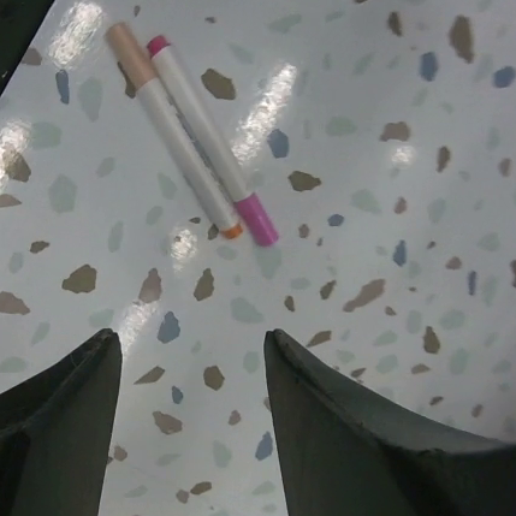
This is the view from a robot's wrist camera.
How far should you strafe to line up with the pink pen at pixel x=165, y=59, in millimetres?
14 mm left.

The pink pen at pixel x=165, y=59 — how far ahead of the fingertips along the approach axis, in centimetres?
Approx. 15.7 cm.

